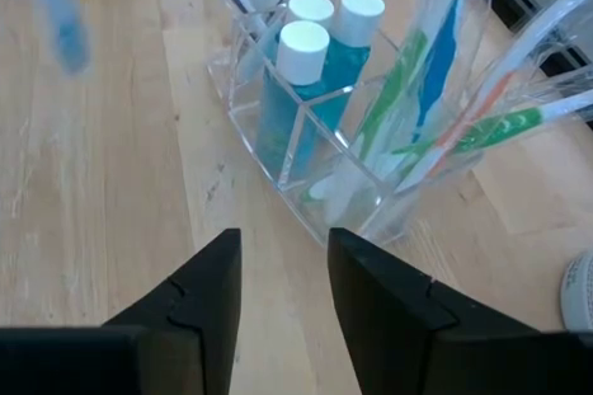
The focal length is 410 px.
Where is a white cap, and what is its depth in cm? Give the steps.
Location: (302, 36)
Edge pixels: (293, 84), (308, 21)
Apparent size = √((308 - 293)² + (84 - 21)²) = 65 px
True size ≈ 2.9 cm
Depth = focal length × true size / apparent size = 410 × 2.9 / 65 = 18.3 cm
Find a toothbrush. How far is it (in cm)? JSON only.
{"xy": [565, 1], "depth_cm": 13.9}
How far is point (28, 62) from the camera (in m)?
0.29
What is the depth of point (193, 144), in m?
0.27
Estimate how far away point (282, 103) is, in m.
0.21
